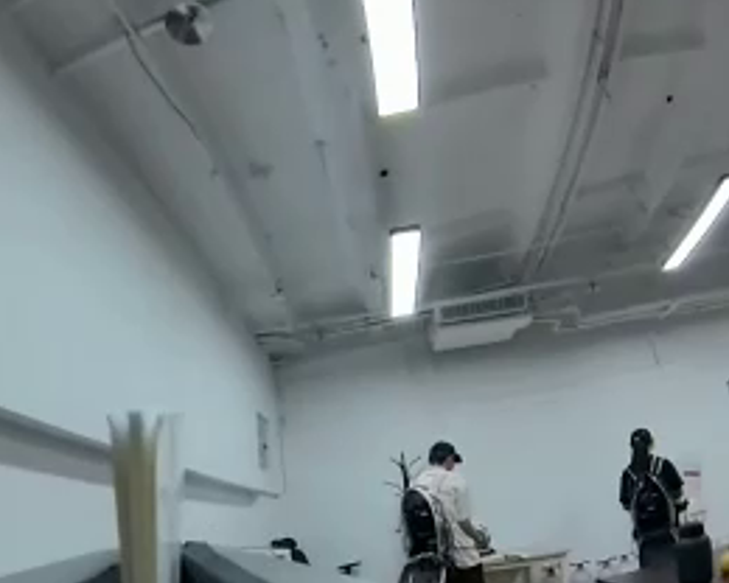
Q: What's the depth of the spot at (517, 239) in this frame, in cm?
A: 445.8
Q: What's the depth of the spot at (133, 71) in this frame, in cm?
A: 183.2
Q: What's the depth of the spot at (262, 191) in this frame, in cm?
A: 302.3
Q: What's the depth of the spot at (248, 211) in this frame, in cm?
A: 299.0
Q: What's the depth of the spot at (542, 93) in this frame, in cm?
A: 297.8
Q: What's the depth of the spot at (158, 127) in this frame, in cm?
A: 216.0
